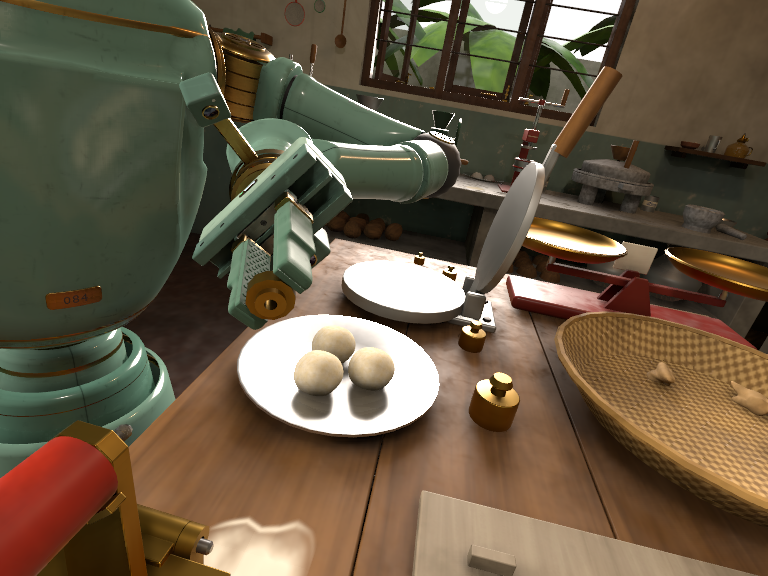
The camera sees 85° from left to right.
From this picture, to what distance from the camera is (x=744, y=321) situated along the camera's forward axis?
2105mm

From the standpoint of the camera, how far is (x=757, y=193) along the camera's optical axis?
239.7 centimetres

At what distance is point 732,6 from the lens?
6.913 feet

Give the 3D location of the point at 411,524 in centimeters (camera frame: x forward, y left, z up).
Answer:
(31.7, -2.1, -17.9)

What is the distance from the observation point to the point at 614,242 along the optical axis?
735 millimetres

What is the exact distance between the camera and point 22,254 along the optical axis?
48.5 cm

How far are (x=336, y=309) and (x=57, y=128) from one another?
15.13 inches

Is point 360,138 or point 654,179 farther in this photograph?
point 654,179

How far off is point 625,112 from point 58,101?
2673 mm

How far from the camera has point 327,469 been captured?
1.152 feet

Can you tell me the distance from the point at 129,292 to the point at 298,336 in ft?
0.905

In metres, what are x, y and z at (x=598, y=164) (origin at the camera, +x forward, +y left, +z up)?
(2.158, -1.104, 0.636)

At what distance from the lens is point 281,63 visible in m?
0.586

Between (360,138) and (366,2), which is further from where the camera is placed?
(366,2)

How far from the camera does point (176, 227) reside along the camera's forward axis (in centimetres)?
61.8

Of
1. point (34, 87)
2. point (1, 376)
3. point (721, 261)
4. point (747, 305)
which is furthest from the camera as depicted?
point (747, 305)

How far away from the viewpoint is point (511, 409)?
1.374 ft

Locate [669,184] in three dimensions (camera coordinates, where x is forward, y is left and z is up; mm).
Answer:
(2449, -1668, 605)

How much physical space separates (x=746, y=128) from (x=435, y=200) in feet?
5.661

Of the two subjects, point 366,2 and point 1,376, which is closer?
point 1,376

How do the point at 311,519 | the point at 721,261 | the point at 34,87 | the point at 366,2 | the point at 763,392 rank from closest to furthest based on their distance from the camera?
the point at 311,519 → the point at 34,87 → the point at 763,392 → the point at 721,261 → the point at 366,2

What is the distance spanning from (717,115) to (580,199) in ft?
2.938

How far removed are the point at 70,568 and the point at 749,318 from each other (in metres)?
2.744
